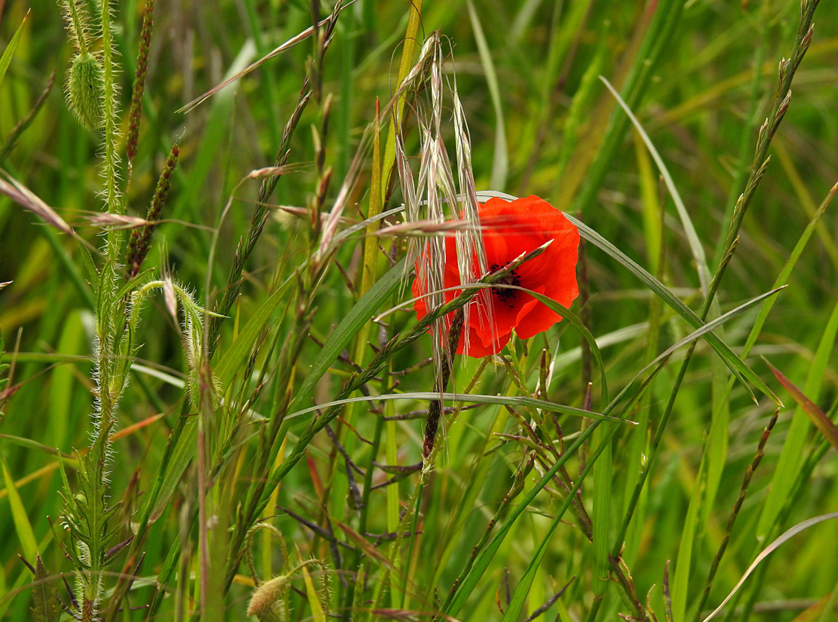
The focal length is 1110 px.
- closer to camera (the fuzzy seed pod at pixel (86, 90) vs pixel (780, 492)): the fuzzy seed pod at pixel (86, 90)
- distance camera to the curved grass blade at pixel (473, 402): 31.1 cm
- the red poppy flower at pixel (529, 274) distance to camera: 33.3 cm
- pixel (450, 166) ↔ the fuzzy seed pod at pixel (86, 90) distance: 10.4 cm
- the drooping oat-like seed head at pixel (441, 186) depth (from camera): 28.6 cm
